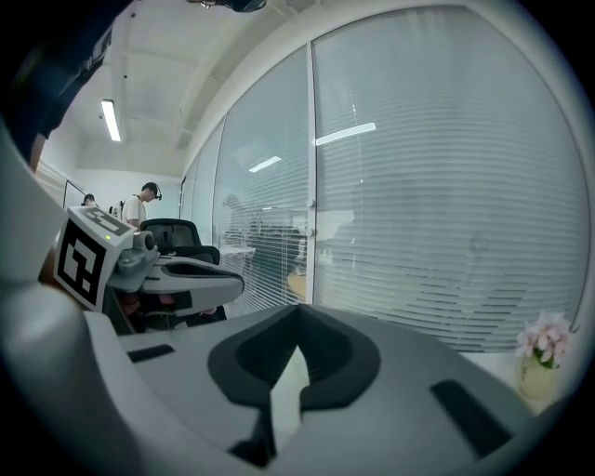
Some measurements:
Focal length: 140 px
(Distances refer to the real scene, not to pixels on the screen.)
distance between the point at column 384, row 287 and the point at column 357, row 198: 27 centimetres
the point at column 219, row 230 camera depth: 105 centimetres
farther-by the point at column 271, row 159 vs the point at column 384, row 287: 29 centimetres
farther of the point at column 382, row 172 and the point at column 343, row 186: the point at column 343, row 186
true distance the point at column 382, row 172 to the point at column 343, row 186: 13 centimetres
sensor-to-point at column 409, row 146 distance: 29 centimetres
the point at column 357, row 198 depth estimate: 40 centimetres
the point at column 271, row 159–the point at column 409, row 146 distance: 58 centimetres
